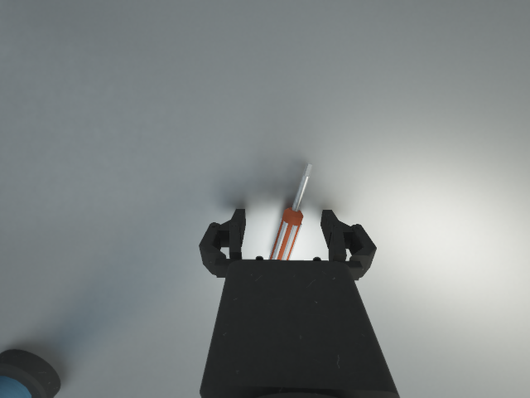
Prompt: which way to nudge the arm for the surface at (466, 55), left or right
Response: right

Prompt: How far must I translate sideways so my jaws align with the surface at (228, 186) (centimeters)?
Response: left by 4.8

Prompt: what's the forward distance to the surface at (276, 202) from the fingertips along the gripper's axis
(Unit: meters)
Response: 0.010

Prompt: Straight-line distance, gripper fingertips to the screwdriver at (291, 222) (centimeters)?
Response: 1.2

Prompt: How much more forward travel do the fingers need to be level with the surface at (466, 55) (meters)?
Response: 0.030

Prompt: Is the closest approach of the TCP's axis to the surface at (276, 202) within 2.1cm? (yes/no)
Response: Yes

